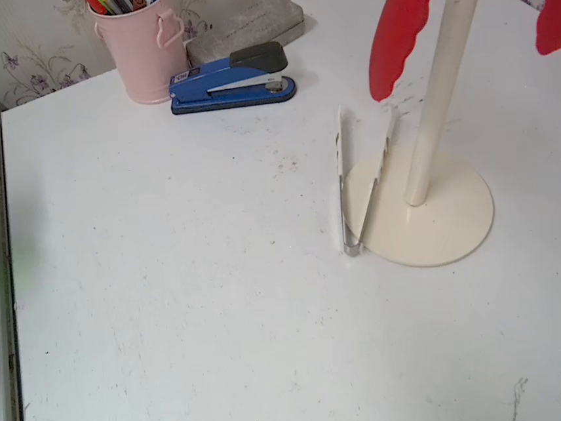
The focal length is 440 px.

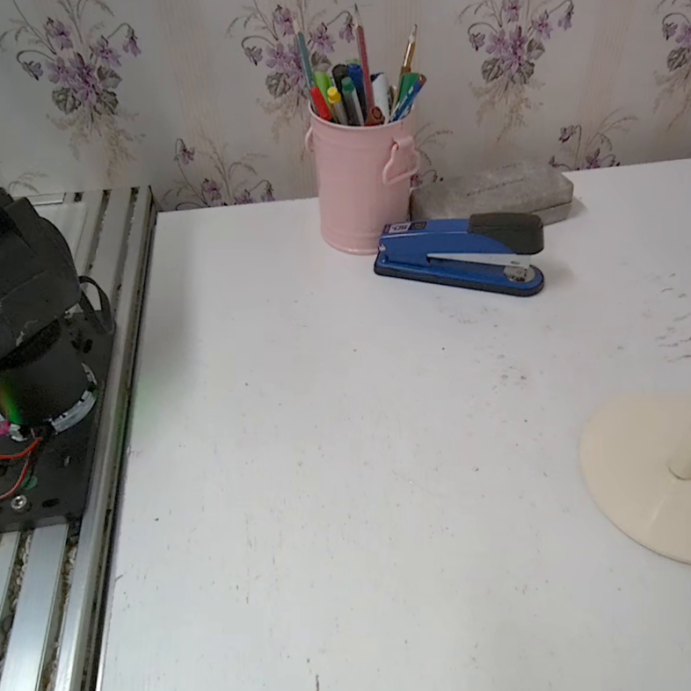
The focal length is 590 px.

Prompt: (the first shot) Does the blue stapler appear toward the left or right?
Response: Left

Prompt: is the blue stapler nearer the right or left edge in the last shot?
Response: Right

